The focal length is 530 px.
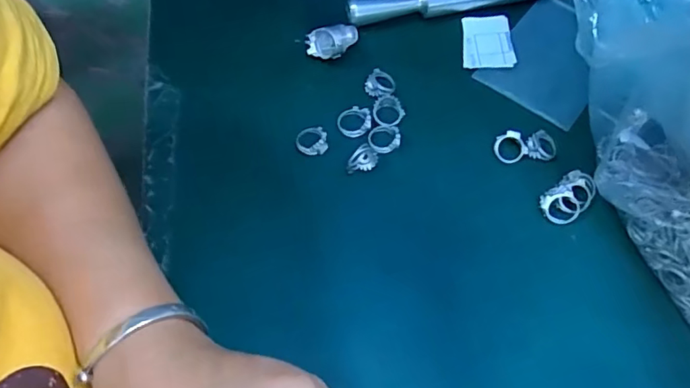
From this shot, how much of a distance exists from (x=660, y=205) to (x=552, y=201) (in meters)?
0.059

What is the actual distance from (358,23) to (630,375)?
11.80 inches

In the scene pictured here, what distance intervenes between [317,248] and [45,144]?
0.527ft

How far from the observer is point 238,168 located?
14.10 inches

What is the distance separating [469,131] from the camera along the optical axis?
0.372 metres

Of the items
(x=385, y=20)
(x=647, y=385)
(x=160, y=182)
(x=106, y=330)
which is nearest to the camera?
(x=106, y=330)

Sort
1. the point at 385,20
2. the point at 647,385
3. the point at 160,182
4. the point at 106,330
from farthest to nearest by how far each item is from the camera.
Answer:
the point at 385,20, the point at 160,182, the point at 647,385, the point at 106,330

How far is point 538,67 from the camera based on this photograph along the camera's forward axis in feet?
1.289

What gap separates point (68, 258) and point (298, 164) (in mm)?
167

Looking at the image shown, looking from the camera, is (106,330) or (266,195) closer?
(106,330)

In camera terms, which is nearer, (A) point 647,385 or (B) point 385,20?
(A) point 647,385

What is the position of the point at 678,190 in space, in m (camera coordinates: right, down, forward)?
(0.190, -0.002, 0.301)

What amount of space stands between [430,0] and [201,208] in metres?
0.234

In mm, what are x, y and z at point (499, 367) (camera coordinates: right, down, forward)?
(90, 101, 306)

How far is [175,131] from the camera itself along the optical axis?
14.49 inches

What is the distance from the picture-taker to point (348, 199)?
34.6 cm

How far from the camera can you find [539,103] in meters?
0.384

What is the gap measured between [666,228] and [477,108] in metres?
0.145

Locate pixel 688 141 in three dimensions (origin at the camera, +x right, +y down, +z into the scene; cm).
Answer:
(18.2, -2.8, 27.8)

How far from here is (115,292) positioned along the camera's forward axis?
0.216 metres

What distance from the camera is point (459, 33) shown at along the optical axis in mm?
412

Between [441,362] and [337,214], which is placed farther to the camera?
[337,214]

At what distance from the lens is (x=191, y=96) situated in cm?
39.1
